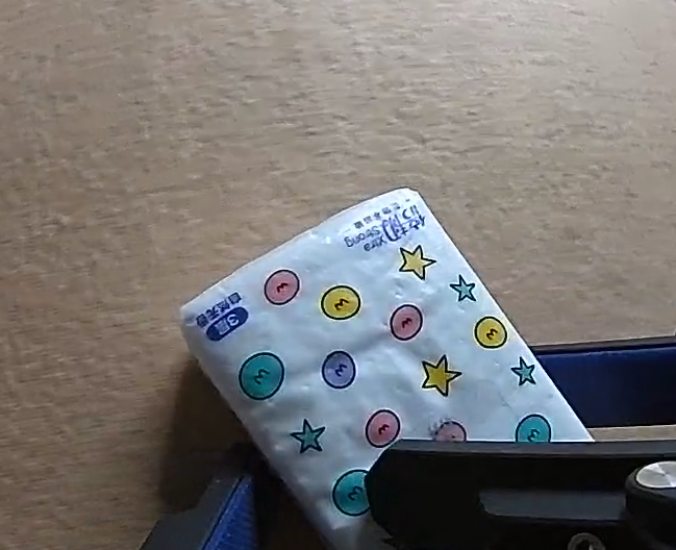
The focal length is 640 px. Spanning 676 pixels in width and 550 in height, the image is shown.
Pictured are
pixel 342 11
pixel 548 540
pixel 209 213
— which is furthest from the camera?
pixel 342 11

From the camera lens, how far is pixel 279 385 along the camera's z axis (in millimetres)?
115

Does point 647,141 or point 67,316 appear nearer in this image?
point 67,316

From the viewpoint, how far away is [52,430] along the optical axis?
12.6cm

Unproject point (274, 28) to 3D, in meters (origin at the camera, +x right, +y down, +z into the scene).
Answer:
(-0.020, -0.072, 0.180)

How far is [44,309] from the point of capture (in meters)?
0.135

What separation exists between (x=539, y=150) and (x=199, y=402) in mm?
125

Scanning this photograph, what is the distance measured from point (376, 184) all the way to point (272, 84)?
0.134 feet

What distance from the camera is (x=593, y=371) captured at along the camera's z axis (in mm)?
129

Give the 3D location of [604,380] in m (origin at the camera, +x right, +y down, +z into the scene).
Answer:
(0.057, 0.023, 0.129)

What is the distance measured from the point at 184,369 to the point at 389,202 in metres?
0.057

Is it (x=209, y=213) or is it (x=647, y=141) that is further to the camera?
(x=647, y=141)

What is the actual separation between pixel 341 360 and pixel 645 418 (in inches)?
2.66

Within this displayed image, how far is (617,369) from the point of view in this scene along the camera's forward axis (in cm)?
12.7

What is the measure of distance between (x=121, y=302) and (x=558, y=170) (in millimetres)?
132

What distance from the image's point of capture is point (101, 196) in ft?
0.485

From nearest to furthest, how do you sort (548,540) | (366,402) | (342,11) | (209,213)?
(548,540) < (366,402) < (209,213) < (342,11)

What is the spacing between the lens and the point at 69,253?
0.141 metres

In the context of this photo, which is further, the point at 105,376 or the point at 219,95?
the point at 219,95

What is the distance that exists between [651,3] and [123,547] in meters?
0.283

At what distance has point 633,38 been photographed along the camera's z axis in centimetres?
22.8

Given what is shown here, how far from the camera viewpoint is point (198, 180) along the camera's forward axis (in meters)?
0.156

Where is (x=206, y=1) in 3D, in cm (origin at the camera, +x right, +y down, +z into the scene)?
(-4.1, -8.1, 17.8)
